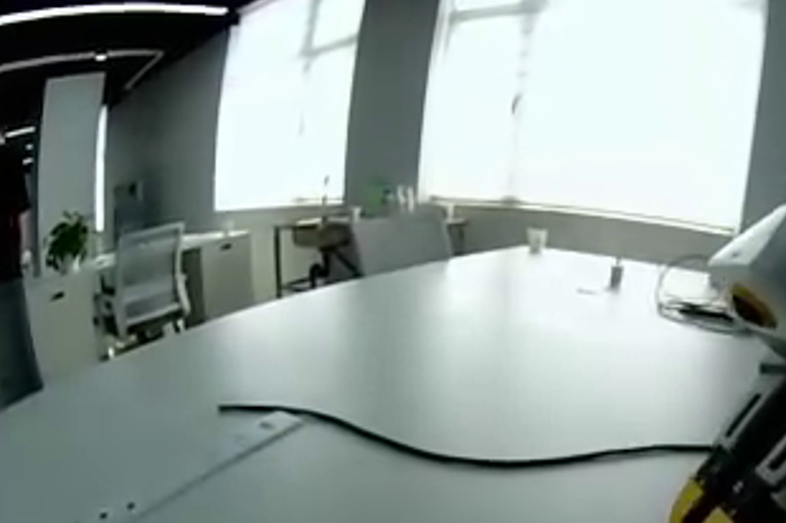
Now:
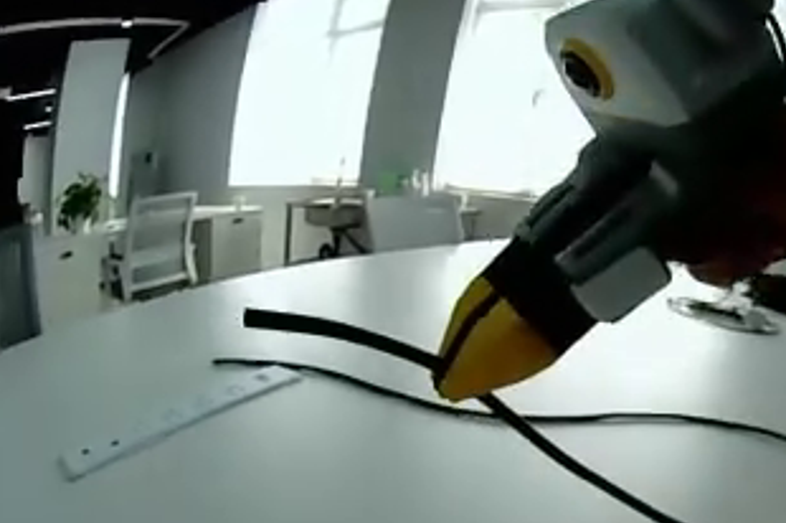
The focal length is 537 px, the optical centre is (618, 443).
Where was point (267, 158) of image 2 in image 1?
[251, 182]
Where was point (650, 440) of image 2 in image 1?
[649, 472]
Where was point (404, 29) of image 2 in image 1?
[378, 44]
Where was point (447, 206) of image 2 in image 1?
[433, 220]
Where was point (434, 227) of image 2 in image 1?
[423, 243]
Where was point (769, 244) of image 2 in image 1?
moved
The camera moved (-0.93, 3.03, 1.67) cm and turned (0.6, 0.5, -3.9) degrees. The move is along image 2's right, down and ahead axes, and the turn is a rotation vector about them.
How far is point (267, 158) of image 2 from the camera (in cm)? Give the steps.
Match in image 1: (251, 182)
Lens distortion: too large to triangulate
Depth by eye ≈ 330.4 cm
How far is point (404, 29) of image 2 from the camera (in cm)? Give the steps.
Match in image 1: (378, 44)
Lens distortion: too large to triangulate
Depth by eye ≈ 251.8 cm
